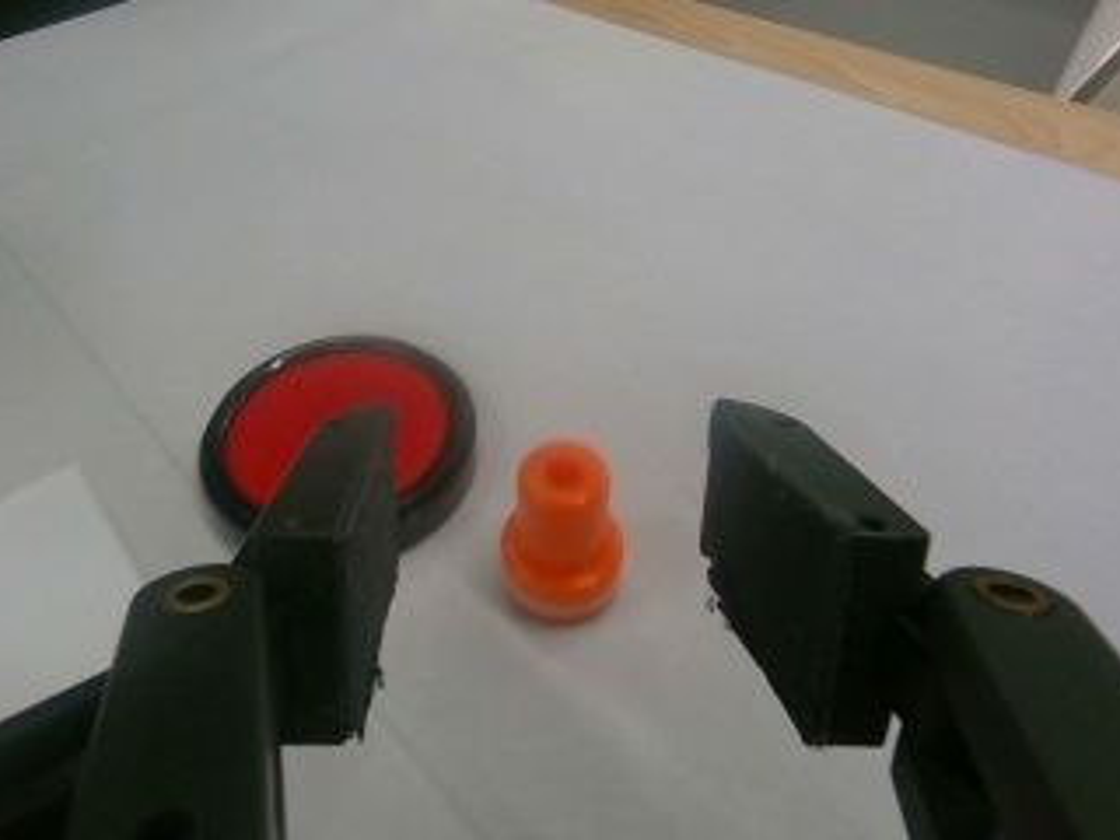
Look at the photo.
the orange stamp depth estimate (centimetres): 15
